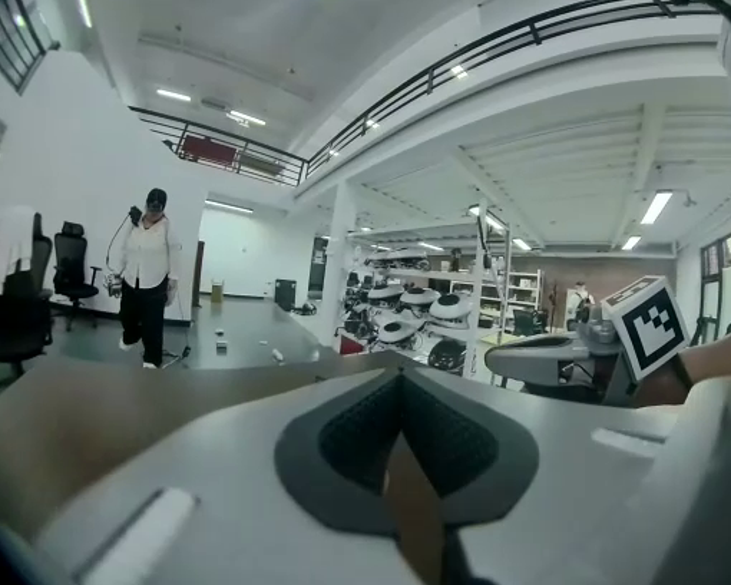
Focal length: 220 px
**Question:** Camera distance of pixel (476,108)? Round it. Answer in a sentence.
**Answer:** I'd estimate 1.2m.

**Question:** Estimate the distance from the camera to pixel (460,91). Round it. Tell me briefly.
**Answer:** 1.2m from the camera.

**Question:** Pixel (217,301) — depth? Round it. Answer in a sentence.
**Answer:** The camera is 4.6m from pixel (217,301).

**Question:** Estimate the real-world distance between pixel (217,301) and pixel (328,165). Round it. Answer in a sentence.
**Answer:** It's about 3.8m.

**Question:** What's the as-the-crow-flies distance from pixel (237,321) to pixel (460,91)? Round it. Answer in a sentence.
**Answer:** I'd say 4.3m.

